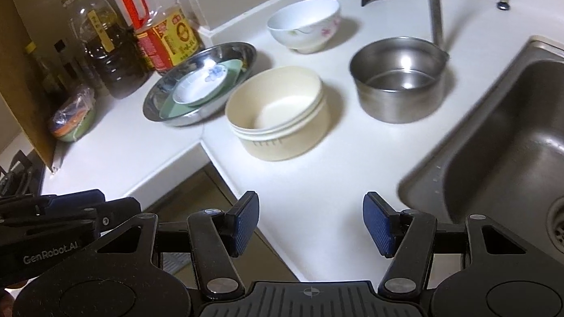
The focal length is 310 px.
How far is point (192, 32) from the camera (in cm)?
61.1
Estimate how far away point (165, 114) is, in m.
0.472
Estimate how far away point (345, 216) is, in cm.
26.6
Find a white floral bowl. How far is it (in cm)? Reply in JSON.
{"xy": [303, 26], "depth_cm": 43.2}
